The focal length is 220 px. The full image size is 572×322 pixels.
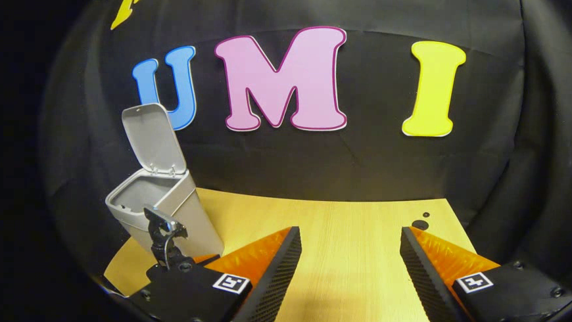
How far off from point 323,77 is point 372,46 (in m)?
0.146

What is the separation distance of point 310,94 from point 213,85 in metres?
0.296

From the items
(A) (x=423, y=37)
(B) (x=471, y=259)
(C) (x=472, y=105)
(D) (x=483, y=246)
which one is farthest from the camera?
(D) (x=483, y=246)

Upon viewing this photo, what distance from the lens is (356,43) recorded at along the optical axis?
39.6 centimetres

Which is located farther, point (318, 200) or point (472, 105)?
point (318, 200)

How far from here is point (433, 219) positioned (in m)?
0.515

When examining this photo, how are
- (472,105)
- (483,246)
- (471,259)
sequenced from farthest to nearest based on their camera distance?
1. (483,246)
2. (472,105)
3. (471,259)

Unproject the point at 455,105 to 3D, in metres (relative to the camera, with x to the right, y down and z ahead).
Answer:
(0.428, -0.163, 0.395)

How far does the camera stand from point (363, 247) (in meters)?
0.489

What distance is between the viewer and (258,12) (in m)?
0.415

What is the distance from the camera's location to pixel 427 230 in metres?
0.478

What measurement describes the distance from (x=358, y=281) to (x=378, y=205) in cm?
33.1

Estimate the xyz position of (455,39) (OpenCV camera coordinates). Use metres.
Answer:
(0.385, -0.341, 0.301)

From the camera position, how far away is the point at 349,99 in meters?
0.477

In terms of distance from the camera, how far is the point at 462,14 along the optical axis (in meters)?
0.252

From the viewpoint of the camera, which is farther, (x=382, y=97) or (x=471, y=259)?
(x=382, y=97)

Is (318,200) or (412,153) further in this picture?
(318,200)

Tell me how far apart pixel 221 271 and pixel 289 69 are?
0.497m

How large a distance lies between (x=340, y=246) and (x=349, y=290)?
0.155 meters

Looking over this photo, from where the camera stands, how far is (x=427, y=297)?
65mm

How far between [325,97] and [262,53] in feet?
0.692

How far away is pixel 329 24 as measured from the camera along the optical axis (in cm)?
38.9

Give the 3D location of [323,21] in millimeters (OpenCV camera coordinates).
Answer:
(64, -369, 388)
